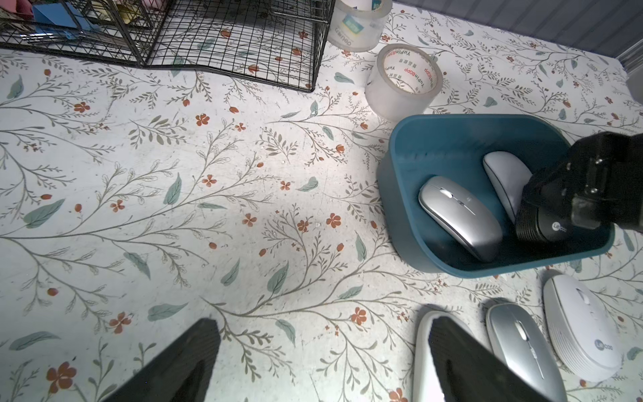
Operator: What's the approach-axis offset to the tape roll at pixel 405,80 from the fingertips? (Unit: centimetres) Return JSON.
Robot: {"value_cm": 33.2}
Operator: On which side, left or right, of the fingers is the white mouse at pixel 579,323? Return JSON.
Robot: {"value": "right"}
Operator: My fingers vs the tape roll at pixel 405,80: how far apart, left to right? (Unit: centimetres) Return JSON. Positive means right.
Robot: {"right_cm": 13.2}
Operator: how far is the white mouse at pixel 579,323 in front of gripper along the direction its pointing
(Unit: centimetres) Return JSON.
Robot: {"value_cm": 9.5}
